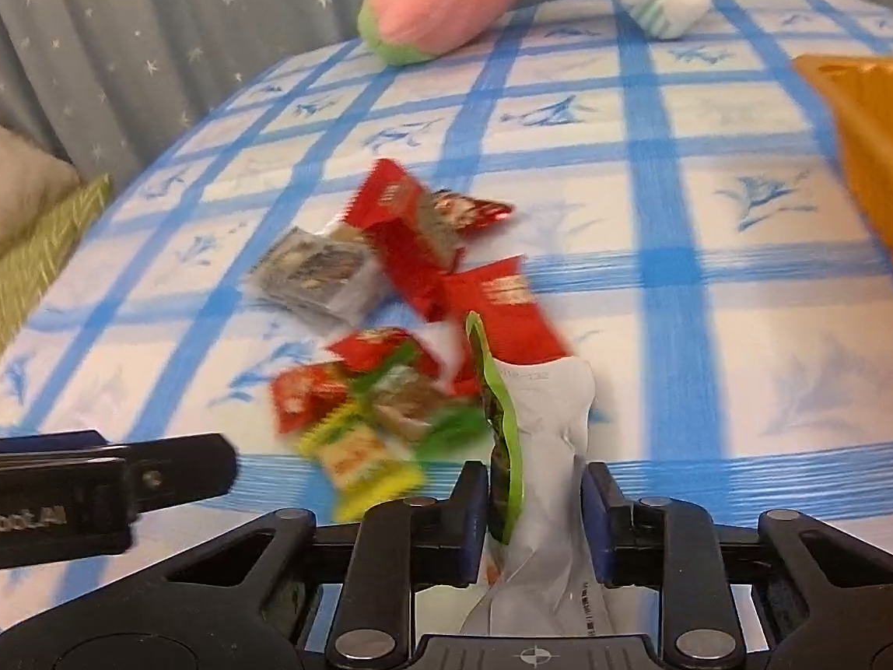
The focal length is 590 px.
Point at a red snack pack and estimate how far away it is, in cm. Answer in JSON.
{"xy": [395, 214], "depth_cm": 22.8}
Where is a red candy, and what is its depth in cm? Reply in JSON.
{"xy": [365, 348], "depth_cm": 20.7}
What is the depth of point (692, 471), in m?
0.18
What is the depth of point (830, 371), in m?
0.20
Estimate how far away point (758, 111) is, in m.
0.34
